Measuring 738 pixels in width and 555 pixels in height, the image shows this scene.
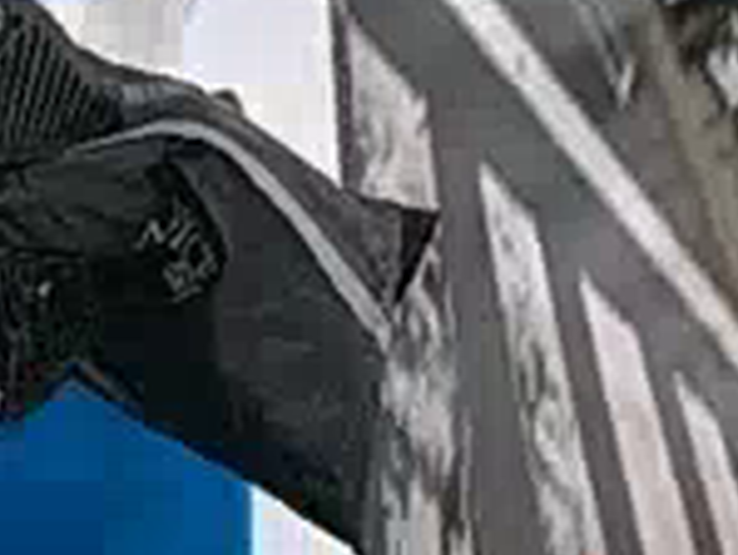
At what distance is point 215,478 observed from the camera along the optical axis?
0.33 meters

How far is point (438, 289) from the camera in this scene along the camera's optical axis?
2823mm

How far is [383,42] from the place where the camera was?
3.29 meters

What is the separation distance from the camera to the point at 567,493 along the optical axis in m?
3.00

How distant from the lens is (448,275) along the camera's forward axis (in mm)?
2937

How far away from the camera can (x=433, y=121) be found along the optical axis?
337.0 centimetres

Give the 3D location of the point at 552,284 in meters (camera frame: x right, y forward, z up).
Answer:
(0.640, 3.708, -0.022)

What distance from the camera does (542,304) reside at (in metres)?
3.51

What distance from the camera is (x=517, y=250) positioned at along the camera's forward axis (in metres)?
3.54

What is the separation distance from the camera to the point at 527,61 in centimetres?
471.9

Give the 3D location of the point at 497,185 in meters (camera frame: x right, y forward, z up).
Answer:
(0.447, 3.666, 0.318)

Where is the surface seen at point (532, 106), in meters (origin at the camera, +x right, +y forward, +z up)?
(0.708, 4.559, 0.739)
